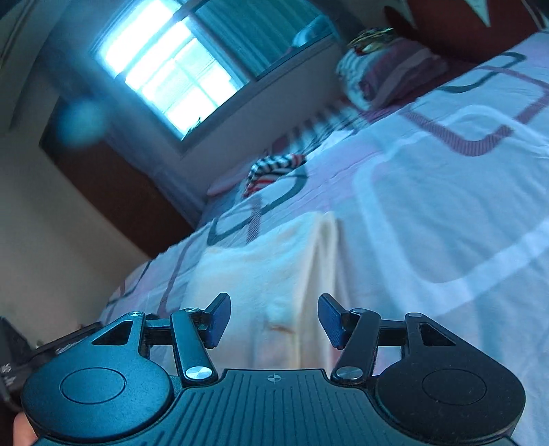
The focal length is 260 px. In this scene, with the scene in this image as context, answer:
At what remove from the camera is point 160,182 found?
6.553 feet

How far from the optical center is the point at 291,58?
5.032 ft

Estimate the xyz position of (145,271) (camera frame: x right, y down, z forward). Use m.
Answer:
(-0.389, 0.101, 0.700)

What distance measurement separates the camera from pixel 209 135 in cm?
190.6

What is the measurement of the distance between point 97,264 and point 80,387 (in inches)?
109.54

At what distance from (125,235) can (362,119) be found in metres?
2.600

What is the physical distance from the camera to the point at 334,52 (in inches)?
56.98

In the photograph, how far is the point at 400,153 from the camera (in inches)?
11.90

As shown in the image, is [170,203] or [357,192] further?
[170,203]

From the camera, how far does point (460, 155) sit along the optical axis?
8.90 inches

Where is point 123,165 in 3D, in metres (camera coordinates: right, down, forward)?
(-1.369, -0.656, 1.968)

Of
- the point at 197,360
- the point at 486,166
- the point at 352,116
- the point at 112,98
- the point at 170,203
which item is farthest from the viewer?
the point at 170,203

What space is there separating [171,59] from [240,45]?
34.70 inches

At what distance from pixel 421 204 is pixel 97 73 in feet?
8.160

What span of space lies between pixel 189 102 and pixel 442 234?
2.265 m

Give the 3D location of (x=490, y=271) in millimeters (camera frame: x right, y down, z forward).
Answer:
(158, 25, 136)

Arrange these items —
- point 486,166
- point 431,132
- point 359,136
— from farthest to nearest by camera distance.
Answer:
point 359,136 > point 431,132 > point 486,166

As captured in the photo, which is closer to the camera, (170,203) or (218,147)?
(218,147)

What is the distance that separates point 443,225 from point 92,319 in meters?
2.654

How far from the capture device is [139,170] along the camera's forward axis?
200.7 centimetres

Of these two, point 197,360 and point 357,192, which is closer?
point 197,360

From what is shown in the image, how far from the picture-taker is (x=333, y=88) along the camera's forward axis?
1.615 metres

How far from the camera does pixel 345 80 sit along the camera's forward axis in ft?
4.382
